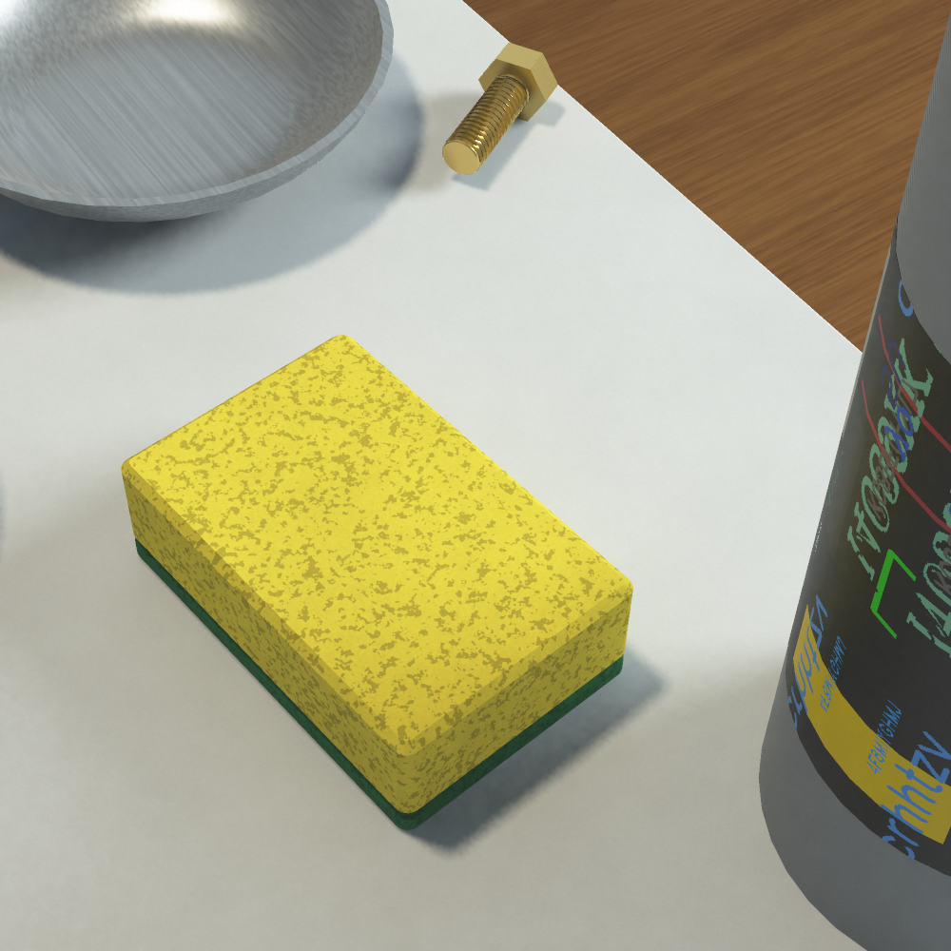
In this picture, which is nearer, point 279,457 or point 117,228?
point 279,457

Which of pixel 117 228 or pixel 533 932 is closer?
pixel 533 932

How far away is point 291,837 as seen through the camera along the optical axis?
0.392m

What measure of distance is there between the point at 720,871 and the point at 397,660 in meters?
0.081

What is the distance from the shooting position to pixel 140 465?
1.357 feet

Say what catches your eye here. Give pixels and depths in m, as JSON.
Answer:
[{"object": "bolt", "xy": [499, 106], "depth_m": 0.525}]

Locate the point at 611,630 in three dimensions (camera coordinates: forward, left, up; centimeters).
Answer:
(40.0, -2.9, -3.3)

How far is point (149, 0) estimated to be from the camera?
562mm

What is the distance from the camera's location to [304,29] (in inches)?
21.65

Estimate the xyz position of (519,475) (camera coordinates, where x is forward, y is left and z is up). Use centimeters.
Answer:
(45.6, -1.1, 0.0)

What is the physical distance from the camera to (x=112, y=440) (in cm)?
46.1

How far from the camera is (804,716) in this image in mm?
358

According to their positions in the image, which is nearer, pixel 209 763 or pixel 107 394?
pixel 209 763

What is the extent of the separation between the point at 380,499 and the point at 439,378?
0.075m

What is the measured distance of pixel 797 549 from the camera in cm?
44.3

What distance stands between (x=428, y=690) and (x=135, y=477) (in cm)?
8.6

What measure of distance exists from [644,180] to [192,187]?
126 mm

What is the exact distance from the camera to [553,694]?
0.399 meters
